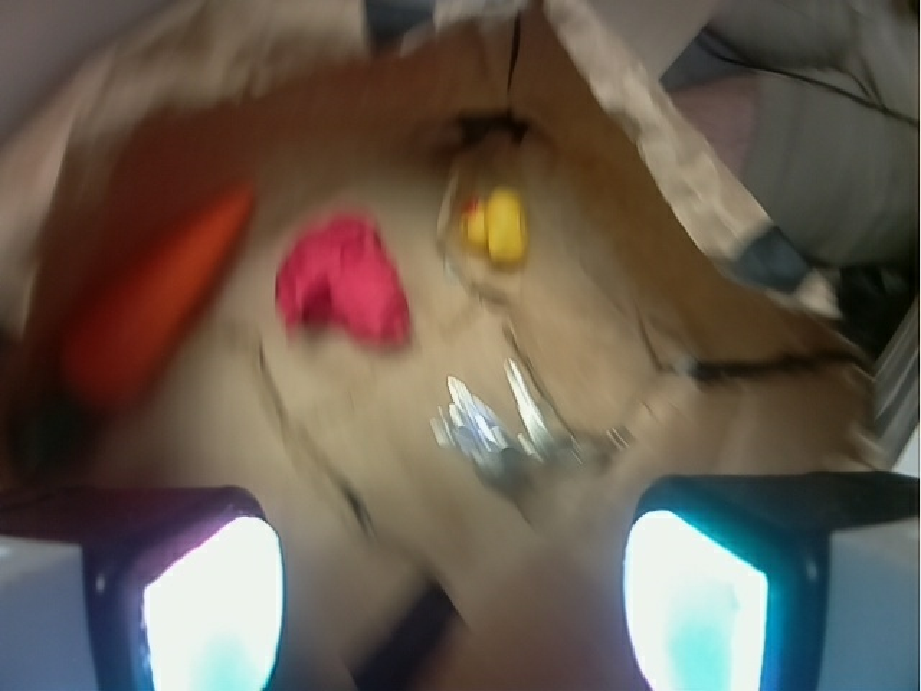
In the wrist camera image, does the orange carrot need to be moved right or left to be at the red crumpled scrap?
Right.

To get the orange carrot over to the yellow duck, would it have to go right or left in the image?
Right.

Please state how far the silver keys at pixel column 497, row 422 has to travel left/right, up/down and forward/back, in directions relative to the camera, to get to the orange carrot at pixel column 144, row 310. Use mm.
138 millimeters to the left, then 48 millimeters up, then 42 millimeters back.

